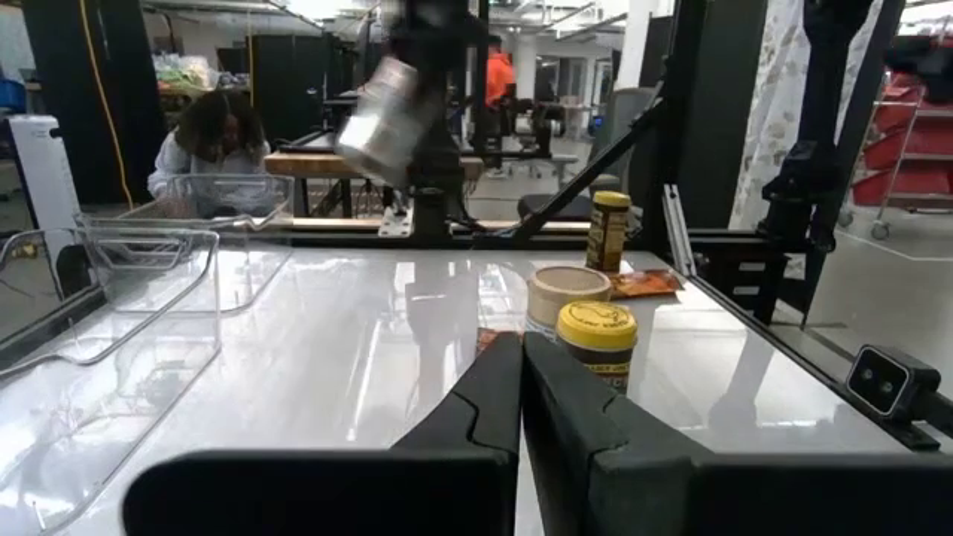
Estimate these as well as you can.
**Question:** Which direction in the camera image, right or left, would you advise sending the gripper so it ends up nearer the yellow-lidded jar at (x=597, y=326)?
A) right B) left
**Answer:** A

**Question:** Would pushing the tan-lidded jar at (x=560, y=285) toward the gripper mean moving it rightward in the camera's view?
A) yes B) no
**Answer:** B

